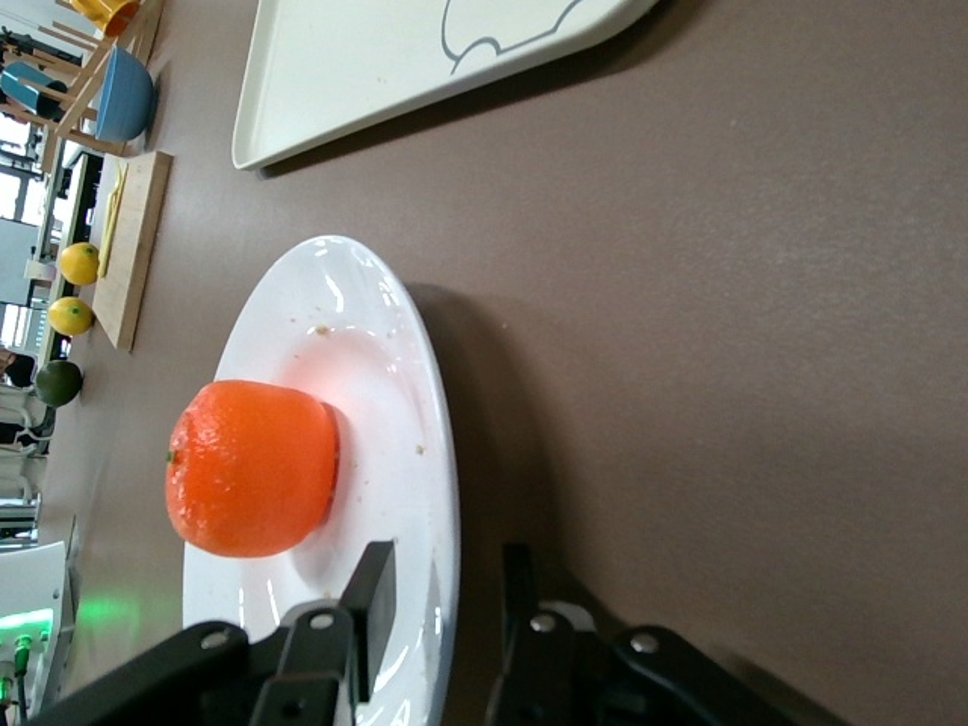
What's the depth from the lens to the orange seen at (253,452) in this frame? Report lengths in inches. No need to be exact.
Estimated at 9 inches.
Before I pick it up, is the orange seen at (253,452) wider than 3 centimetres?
Yes
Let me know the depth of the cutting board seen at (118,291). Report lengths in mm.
Around 749 millimetres.
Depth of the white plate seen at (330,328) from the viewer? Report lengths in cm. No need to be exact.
24 centimetres.
